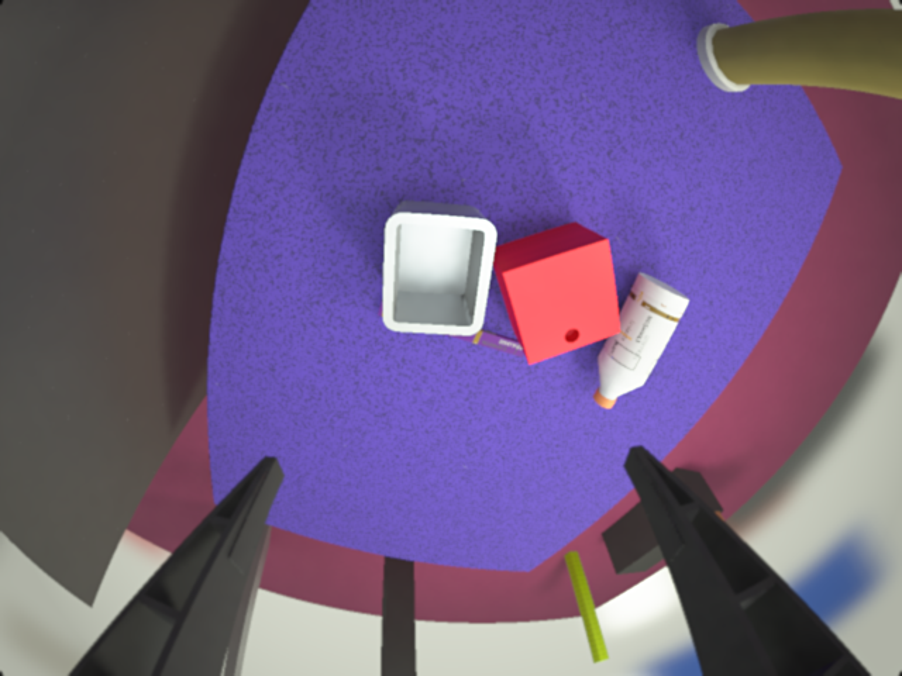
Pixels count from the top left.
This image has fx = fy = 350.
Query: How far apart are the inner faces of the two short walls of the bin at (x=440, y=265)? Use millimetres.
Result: 86mm
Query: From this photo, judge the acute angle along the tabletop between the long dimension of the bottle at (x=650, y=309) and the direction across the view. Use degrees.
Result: 74°
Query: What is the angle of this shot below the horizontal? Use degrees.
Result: 60°
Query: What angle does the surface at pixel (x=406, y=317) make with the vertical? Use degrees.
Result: 2°
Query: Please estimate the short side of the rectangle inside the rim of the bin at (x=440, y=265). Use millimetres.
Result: 70mm
